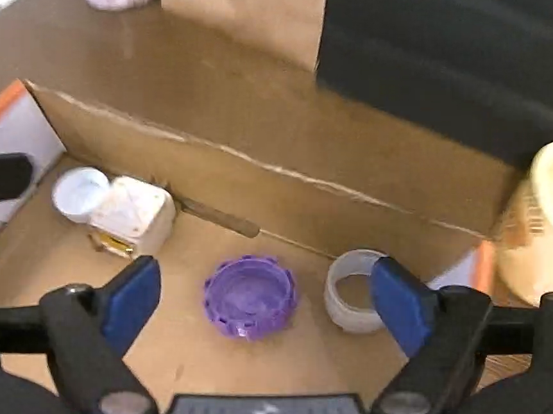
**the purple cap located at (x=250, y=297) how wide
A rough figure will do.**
Roughly 2 inches.

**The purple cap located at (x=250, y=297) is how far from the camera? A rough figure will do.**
Roughly 10 inches.

